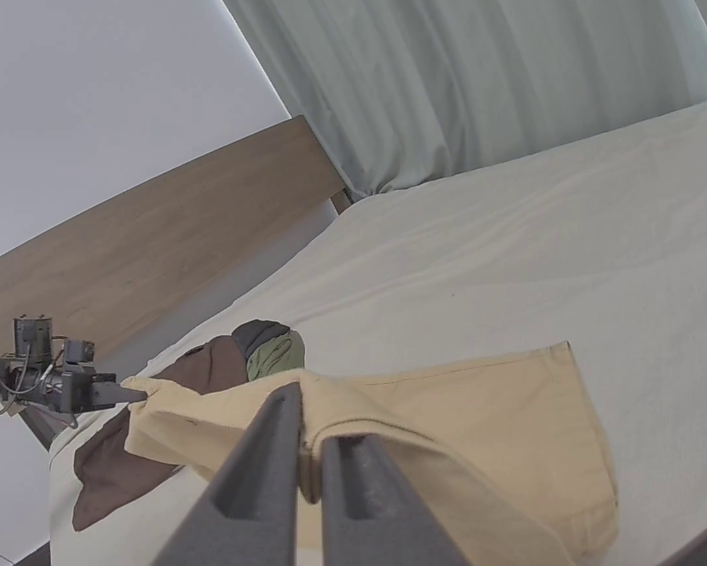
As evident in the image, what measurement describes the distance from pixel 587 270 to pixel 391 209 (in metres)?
0.801

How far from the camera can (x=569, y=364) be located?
13.43 inches

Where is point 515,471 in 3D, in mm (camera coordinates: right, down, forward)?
(140, 164, 272)

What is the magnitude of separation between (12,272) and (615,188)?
1.461 metres

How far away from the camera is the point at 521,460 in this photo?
27.8cm

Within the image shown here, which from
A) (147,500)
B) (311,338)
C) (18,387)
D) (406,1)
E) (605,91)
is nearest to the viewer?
(18,387)

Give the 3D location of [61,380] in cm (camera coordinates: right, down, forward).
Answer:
(-35.6, 14.3, 33.6)

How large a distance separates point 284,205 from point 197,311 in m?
0.527

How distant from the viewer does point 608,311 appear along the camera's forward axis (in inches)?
14.61

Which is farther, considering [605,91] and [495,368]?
[605,91]

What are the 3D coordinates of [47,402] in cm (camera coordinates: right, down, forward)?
(-38.4, 17.9, 33.5)

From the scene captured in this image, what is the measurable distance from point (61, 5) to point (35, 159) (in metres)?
0.629

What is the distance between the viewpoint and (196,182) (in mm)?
1060

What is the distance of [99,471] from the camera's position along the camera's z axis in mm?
473

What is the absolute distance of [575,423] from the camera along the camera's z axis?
0.284 m

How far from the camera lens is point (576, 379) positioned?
0.324 metres

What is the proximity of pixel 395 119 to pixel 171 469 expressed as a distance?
1249mm

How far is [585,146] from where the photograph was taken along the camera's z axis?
81.0cm

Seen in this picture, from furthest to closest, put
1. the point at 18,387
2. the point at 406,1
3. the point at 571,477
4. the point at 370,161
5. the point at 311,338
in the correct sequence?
the point at 370,161
the point at 406,1
the point at 311,338
the point at 18,387
the point at 571,477

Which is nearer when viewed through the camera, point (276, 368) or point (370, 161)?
point (276, 368)

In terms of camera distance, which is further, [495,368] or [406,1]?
[406,1]

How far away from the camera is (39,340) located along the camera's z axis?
0.348m

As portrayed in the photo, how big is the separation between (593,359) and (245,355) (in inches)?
21.59
